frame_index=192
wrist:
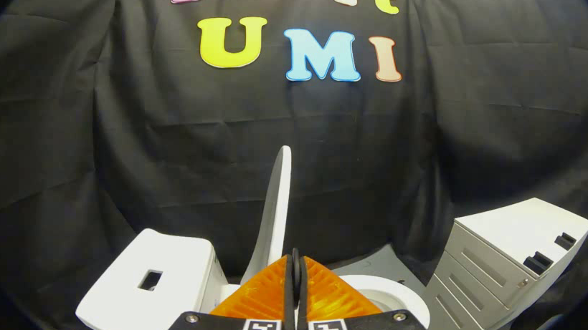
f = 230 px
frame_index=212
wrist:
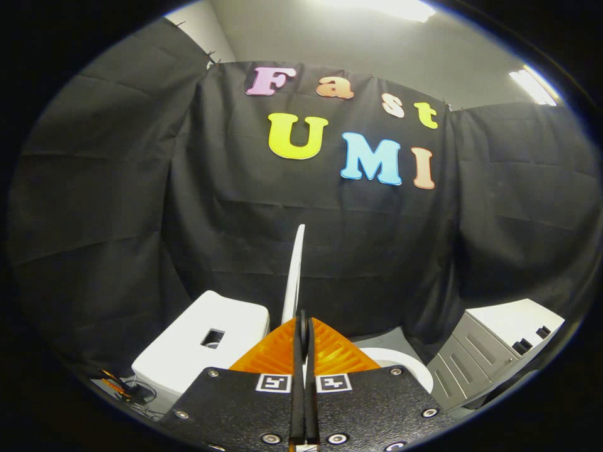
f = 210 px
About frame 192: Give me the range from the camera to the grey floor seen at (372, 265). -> 117.8 centimeters
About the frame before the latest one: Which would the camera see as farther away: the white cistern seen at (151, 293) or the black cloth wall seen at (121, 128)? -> The black cloth wall
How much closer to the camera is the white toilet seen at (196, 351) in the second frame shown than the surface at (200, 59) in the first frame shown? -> 64.1 centimeters
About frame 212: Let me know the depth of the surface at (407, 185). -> 109.0 centimeters
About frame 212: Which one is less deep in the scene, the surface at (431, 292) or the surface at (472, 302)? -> The surface at (472, 302)
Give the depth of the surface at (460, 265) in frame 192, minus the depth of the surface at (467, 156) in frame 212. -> -53.5 centimeters
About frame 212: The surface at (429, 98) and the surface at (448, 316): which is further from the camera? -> The surface at (429, 98)
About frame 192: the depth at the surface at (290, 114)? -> 100.7 centimeters
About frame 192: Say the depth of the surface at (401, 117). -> 117.1 centimeters
